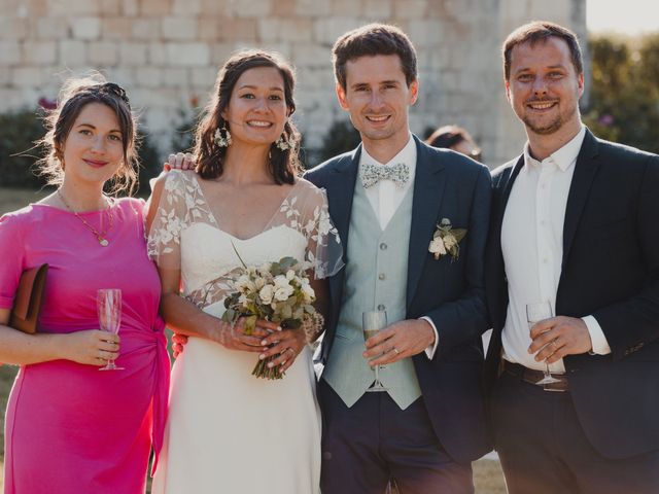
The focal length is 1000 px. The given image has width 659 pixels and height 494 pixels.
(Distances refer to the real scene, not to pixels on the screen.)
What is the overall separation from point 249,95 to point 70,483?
192 cm

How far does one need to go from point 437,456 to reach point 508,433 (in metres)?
0.33

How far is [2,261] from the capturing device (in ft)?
14.1

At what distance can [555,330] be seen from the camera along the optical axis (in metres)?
4.02

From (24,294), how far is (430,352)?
5.78 ft

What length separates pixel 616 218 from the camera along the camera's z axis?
4.20m

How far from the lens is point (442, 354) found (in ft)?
14.5

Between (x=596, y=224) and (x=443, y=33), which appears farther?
(x=443, y=33)

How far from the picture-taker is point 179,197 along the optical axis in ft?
15.3

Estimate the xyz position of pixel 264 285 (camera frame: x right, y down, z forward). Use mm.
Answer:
(-275, 162, 4199)

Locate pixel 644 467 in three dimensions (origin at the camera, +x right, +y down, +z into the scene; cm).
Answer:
(130, 91, 412)

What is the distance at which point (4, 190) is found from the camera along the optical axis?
15695 mm

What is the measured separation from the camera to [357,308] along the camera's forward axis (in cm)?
452

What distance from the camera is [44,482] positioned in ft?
14.1

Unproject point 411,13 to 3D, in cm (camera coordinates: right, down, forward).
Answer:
(140, -398, 1706)

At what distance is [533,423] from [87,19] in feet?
48.5

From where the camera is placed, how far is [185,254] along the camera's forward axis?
15.2ft

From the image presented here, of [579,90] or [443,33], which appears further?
[443,33]

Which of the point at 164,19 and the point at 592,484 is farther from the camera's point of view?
the point at 164,19

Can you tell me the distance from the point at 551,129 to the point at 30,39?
14.9m

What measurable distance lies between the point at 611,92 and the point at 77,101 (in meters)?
21.9
